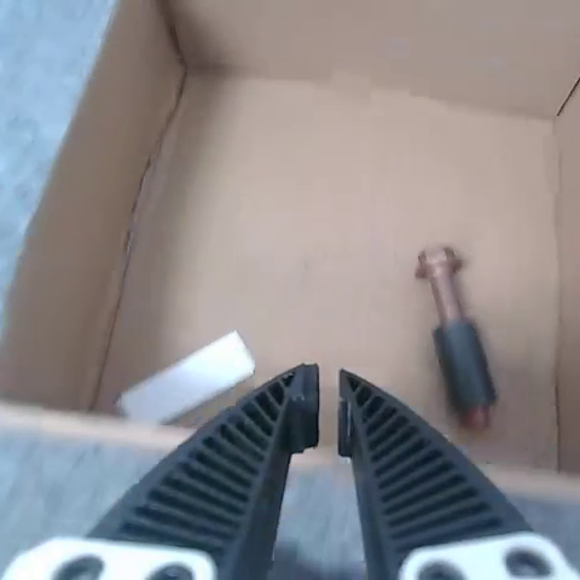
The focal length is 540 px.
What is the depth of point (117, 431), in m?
0.143
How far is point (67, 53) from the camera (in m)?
0.261
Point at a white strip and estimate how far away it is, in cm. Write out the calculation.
Pixel: (189, 378)
Edge pixels: (174, 364), (198, 406)
Size in the image = √((198 - 174)² + (406 - 364)²) = 48 px
Physical size ≈ 1.9 cm
Depth = focal length · physical size / size in the image = 540 · 1.9 / 48 = 21.4 cm
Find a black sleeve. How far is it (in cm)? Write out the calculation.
Pixel: (459, 344)
Edge pixels: (452, 321), (476, 408)
Size in the image = √((476 - 452)² + (408 - 321)²) = 90 px
Physical size ≈ 3.6 cm
Depth = focal length · physical size / size in the image = 540 · 3.6 / 90 = 21.6 cm
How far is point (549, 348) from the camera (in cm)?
23.2
